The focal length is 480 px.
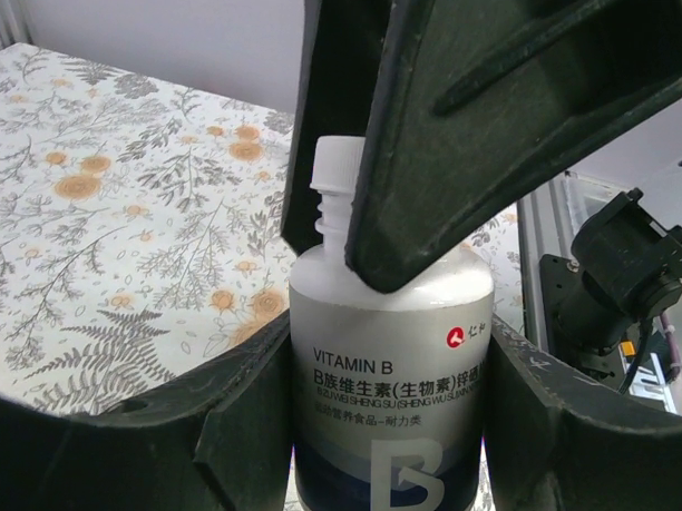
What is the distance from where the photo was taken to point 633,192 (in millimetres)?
359

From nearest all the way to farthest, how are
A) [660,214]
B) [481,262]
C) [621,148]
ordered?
[481,262] → [660,214] → [621,148]

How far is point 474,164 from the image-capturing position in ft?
0.294

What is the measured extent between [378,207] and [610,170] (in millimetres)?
713

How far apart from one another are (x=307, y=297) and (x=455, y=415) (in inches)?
1.65

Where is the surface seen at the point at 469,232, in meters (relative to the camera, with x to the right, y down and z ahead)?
(0.025, -0.005, 0.092)

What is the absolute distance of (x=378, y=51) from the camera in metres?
0.133

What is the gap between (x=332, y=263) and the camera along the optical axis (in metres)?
0.104

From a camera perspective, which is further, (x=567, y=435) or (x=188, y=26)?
(x=188, y=26)

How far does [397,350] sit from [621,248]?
1.092 feet

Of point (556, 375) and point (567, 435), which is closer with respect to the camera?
point (567, 435)

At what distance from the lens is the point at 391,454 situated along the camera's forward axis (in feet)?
0.336

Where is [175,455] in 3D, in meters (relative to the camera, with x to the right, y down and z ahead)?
(-0.021, 0.026, 0.064)

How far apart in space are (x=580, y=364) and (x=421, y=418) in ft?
1.246

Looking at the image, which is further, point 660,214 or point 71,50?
point 71,50

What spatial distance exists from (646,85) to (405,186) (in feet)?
0.182

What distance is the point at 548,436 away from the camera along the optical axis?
0.237 ft

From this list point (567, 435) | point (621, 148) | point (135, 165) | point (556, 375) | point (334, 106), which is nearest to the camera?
point (567, 435)

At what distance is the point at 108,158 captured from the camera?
0.554 meters

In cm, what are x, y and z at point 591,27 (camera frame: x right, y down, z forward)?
(5.1, -4.7, 9.2)

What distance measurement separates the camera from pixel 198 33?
675mm

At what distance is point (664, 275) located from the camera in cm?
34.1

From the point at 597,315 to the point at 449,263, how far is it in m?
0.373
